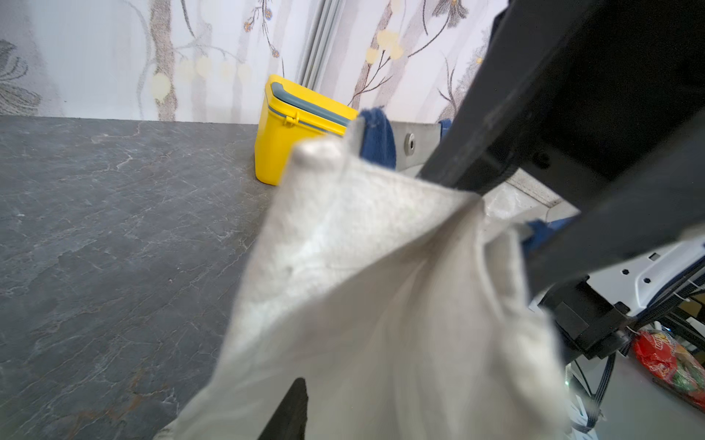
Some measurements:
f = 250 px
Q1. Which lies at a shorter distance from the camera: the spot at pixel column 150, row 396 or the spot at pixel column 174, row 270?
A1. spot at pixel column 150, row 396

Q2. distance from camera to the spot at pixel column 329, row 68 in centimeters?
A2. 61.9

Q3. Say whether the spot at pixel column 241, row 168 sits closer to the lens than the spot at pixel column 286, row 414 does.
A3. no

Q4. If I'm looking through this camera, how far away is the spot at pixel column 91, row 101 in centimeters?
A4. 35.0

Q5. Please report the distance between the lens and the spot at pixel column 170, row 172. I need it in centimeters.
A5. 31.8

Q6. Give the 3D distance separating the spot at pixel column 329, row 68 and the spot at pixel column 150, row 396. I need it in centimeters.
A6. 65.2

